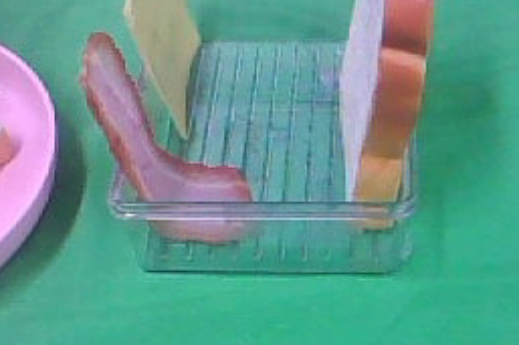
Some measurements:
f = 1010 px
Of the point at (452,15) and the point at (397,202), the point at (452,15) is lower.
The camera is 0.35 metres above the table.
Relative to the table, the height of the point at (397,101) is 0.08 metres.
